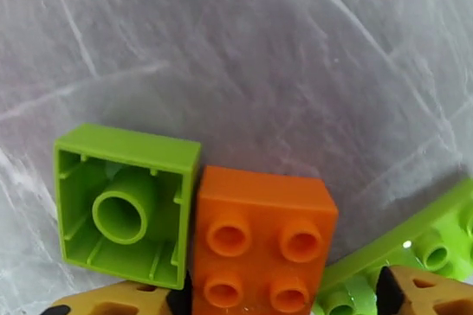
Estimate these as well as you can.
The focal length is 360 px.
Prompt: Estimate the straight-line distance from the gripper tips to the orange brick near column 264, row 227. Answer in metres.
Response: 0.03

